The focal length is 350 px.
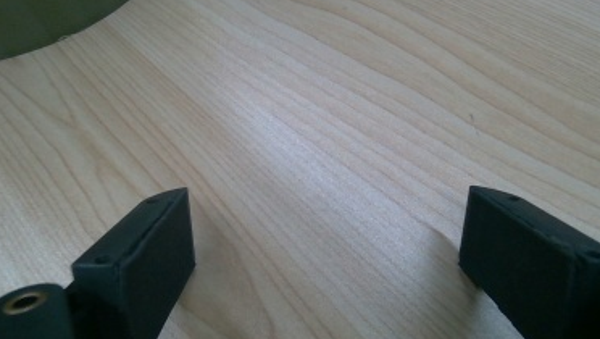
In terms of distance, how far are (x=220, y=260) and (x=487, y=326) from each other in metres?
0.08

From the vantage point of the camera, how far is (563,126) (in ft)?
0.45

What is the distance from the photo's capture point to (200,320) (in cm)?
10.0

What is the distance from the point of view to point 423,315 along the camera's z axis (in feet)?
0.34

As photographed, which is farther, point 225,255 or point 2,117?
point 2,117

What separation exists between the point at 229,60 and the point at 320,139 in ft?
0.18

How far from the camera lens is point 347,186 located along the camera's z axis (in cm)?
12.3

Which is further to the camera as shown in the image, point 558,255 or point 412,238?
point 412,238

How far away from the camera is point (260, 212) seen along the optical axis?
4.63 inches

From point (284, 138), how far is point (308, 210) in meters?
0.03

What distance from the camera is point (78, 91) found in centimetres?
14.4

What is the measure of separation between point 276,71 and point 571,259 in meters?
0.12

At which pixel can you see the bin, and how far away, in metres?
(20,16), 0.147 metres

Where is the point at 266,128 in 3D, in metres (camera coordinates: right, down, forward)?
(-0.013, -0.016, 0.135)

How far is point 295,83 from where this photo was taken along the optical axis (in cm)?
14.7

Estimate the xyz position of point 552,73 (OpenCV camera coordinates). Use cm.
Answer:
(10.8, -4.1, 15.1)

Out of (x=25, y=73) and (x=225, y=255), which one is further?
(x=25, y=73)

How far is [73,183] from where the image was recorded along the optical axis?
0.12m
